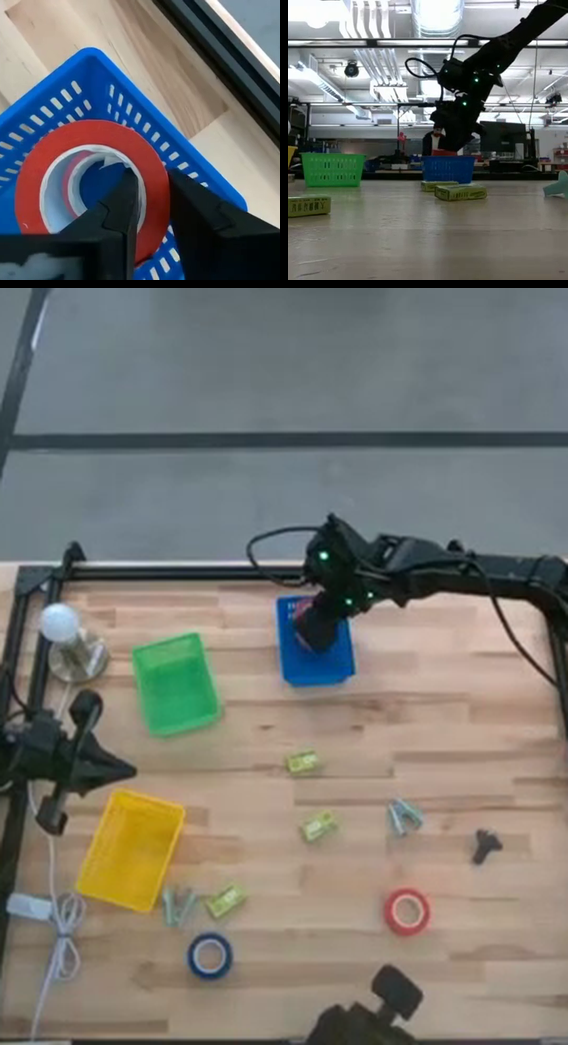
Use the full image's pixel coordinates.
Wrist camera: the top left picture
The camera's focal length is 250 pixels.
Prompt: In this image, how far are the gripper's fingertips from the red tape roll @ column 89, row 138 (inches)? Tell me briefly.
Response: 1.4 inches away.

